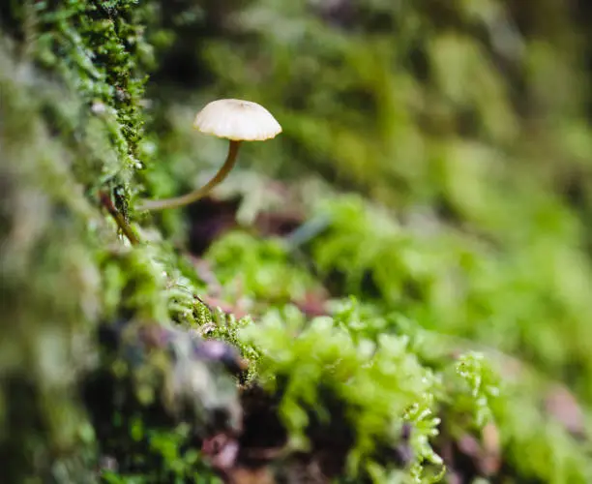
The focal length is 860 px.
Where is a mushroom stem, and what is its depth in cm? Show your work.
Location: (200, 190)
Endpoints: (138, 210), (240, 142)
Size in the image = √((240 − 138)² + (210 − 142)²) = 123 px
Physical size ≈ 1.9 cm
Distance = focal length × physical size ÷ size in the image = 860 × 1.9 ÷ 123 = 13.3 cm
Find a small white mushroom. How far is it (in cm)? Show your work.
Location: (230, 129)
Endpoints: (162, 209), (256, 104)
Size in the image = √((256 − 162)² + (209 − 104)²) = 141 px
Physical size ≈ 2.0 cm
Distance = focal length × physical size ÷ size in the image = 860 × 2.0 ÷ 141 = 12.2 cm
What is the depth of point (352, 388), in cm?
10.9
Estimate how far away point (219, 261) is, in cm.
16.0
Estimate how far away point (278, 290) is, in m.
0.158
